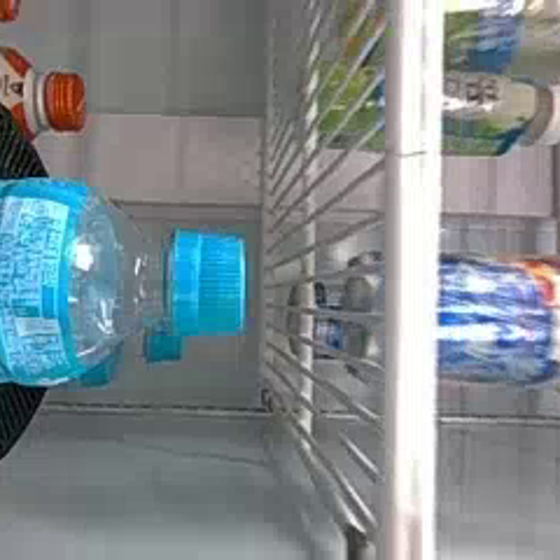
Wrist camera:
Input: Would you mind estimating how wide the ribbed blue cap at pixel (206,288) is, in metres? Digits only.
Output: 0.022
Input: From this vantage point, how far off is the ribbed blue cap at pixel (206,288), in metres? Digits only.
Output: 0.152
